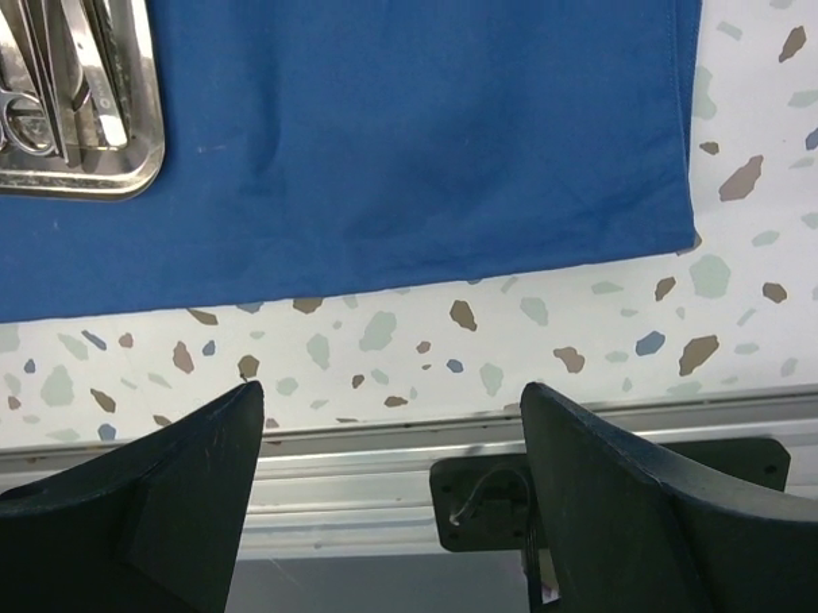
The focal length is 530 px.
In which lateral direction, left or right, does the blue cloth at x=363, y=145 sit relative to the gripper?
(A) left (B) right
A
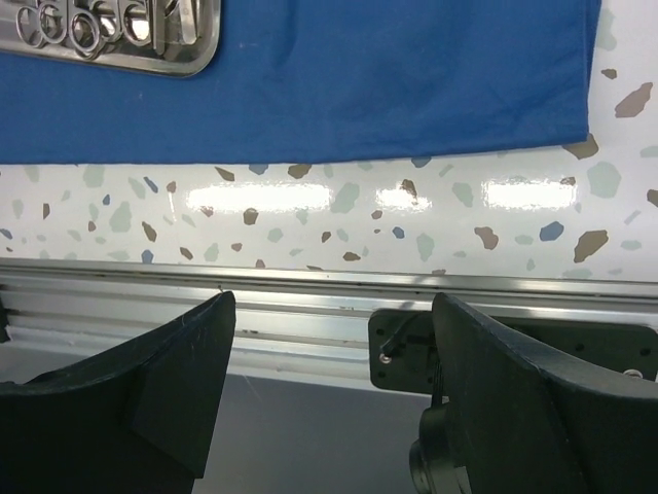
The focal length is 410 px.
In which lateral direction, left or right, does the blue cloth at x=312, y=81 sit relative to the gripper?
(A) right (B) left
B
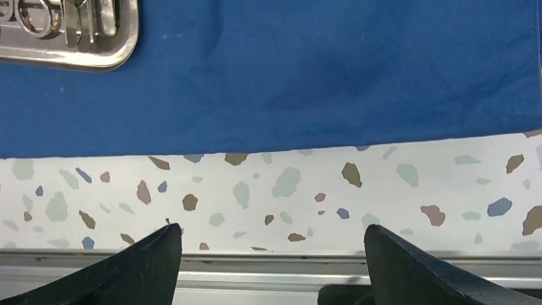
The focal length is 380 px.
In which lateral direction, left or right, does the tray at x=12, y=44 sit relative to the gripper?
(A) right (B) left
B
